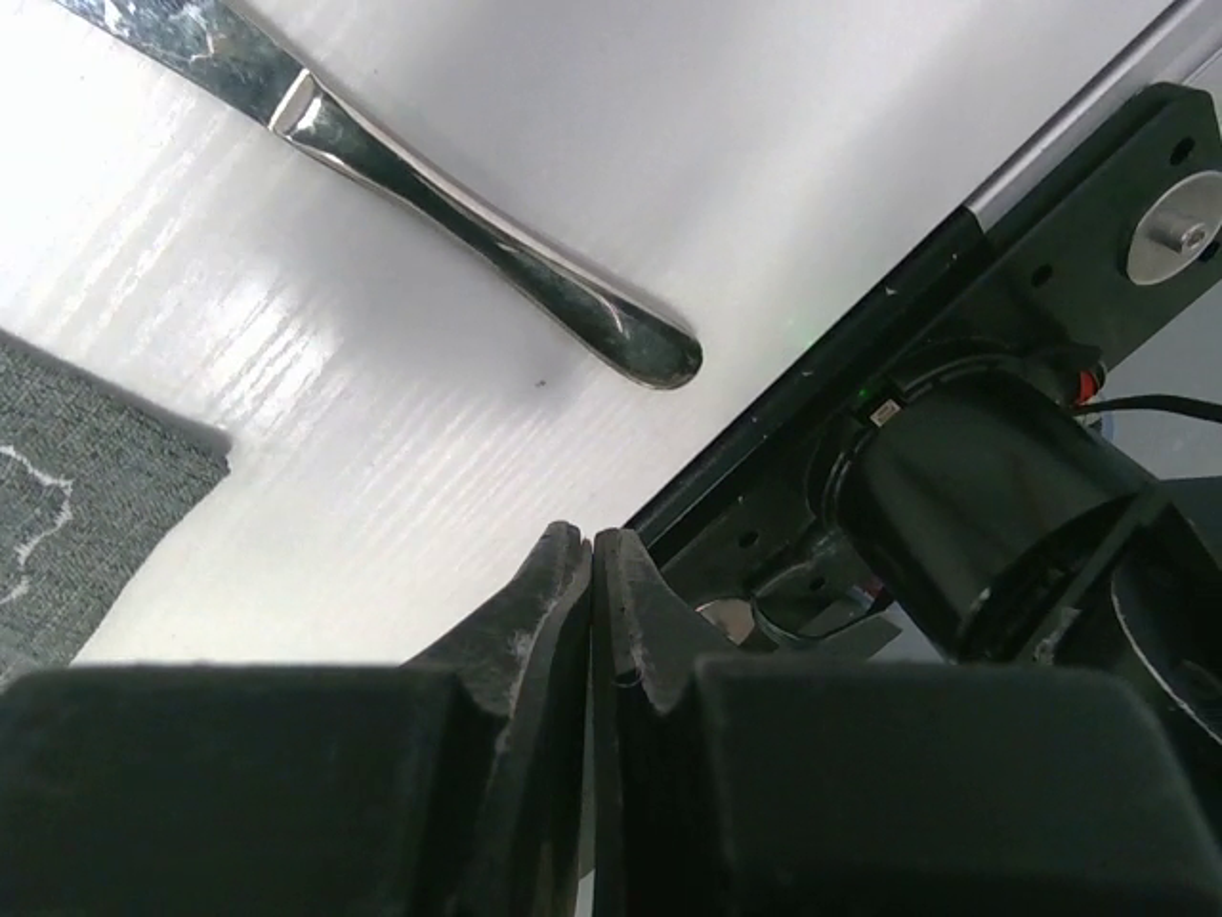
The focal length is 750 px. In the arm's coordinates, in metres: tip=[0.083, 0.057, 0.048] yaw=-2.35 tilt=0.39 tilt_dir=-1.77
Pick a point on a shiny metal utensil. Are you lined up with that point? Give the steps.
Shiny metal utensil: at (201, 39)
Going straight down, the gripper lands at: (543, 437)
Error right in the picture ≈ -0.050 m
Error up in the picture ≈ 0.086 m
Picture right, in the arm's axes = (cos(yaw), sin(yaw)) = (cos(-2.35), sin(-2.35)) = (-0.703, -0.711)
Picture up, in the arm's axes = (-sin(yaw), cos(yaw)) = (0.711, -0.703)
Move = error right * picture right + error up * picture up = -0.050 * (-0.703, -0.711) + 0.086 * (0.711, -0.703) = (0.096, -0.025) m
Goal = tip + move = (0.083, 0.057) + (0.096, -0.025) = (0.179, 0.032) m
Length of the move = sqrt(0.096^2 + (-0.025)^2) = 0.099 m
Lined up (within 0.02 m)? 0.099 >= 0.02, so no
